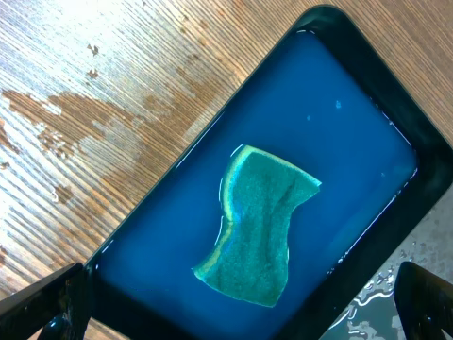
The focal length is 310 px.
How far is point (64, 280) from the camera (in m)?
0.083
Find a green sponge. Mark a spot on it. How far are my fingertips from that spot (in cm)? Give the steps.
Where the fingertips would meet: at (239, 279), depth ≈ 9.5 cm
Green sponge: at (266, 187), depth ≈ 22.8 cm
Ahead = object depth - fingertip depth = 22.8 - 9.5 = 13.3 cm
Right of the fingertips ≈ 1.9 cm
Down from the fingertips ≈ -2.1 cm
Distance = sqrt(ahead^2 + right^2 + down^2) = sqrt(13.3^2 + 1.9^2 + (-2.1)^2) = 13.6 cm
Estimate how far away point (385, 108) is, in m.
0.257
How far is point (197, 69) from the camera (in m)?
0.231
